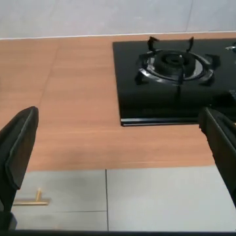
Q: Determine whether the spot at (43, 111) or the spot at (221, 33) is closer to the camera.
A: the spot at (43, 111)
Q: Is the spot at (202, 40) further back in the scene than the black gas hob at (157, 98)? Answer yes or no.
A: yes
Q: The spot at (122, 149) — depth?
A: 15.8 in
Q: Say which is nearer to the lens: the spot at (164, 217) or the spot at (115, 106).
A: the spot at (115, 106)
Q: Guess how far the spot at (114, 216) is from the lens.
A: 23.7 in
